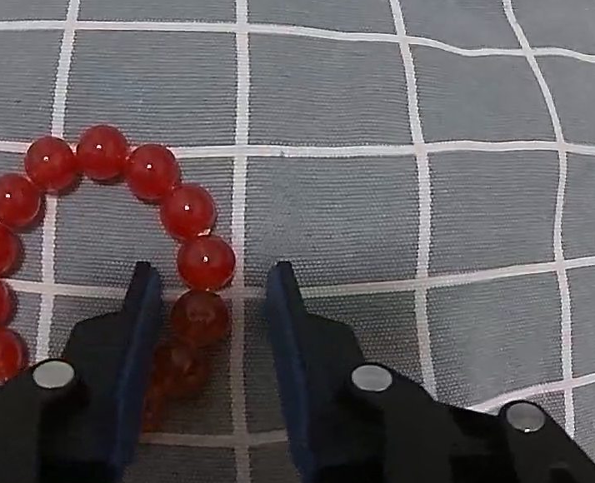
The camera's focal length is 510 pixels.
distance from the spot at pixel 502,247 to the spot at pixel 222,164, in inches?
The distance is about 3.2 inches.
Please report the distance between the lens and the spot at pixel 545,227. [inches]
5.6 inches from the camera.
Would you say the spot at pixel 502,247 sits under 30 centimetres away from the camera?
Yes
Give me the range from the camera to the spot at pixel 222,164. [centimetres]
The camera is 12.8 centimetres from the spot at pixel 222,164.
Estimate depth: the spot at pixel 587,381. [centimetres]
It's roughly 13.5 centimetres from the lens.
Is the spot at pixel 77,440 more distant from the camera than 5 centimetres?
Yes
